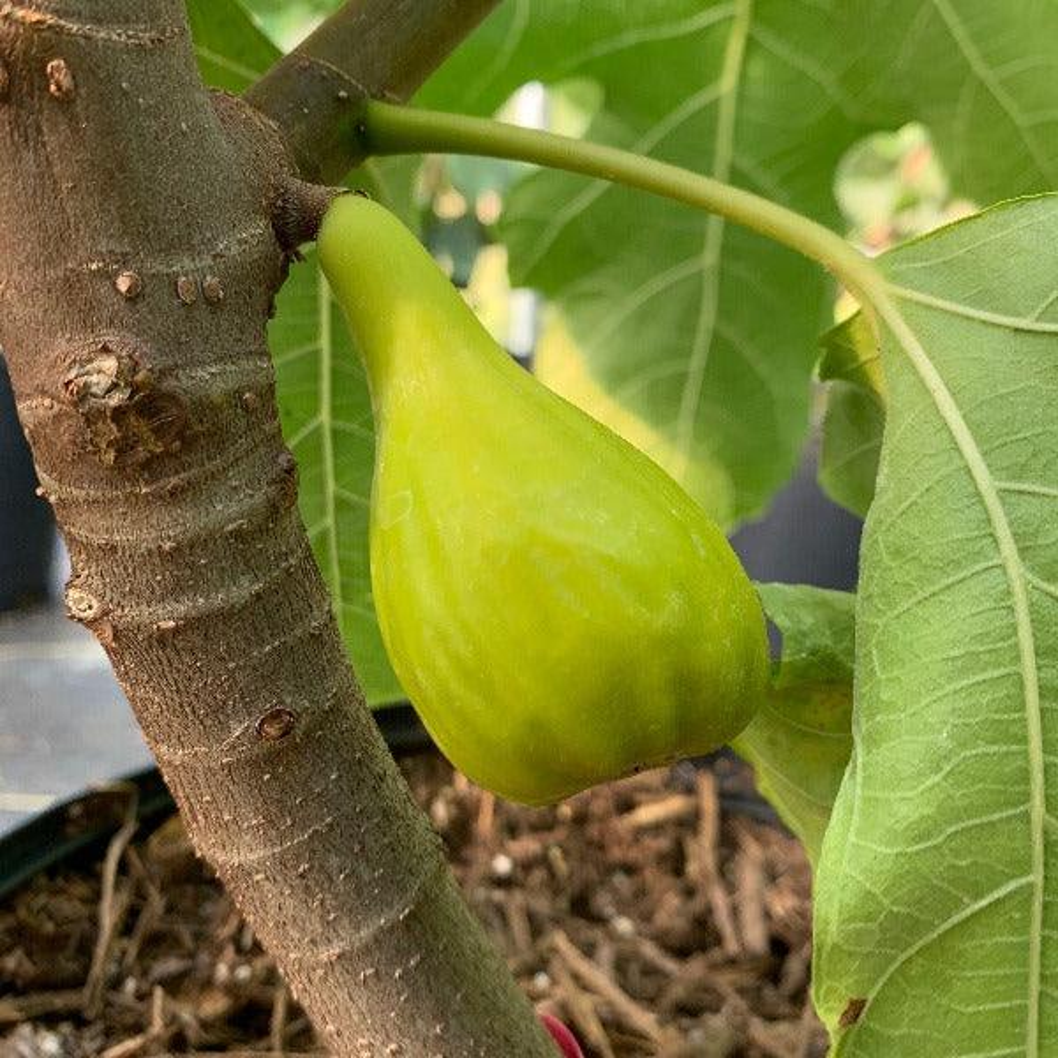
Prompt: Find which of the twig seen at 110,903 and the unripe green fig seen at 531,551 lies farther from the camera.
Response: twig

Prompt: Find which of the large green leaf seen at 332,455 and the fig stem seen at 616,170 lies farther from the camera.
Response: large green leaf

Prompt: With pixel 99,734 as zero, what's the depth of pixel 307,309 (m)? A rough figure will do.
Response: -0.17

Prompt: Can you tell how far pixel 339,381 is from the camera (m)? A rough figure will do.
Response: 0.29

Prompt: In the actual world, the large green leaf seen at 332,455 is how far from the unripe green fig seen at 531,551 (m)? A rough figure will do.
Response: 0.11

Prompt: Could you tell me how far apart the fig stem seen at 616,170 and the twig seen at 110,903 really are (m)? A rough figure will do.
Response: 0.19

